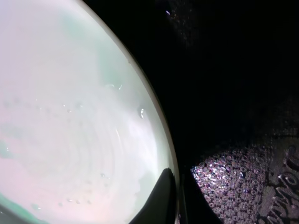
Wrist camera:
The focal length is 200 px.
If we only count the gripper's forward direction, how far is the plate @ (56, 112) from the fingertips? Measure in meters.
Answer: 0.028 meters
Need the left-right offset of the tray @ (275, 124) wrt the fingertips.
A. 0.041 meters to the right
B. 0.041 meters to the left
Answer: A.
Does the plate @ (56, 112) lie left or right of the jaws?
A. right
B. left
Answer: B.
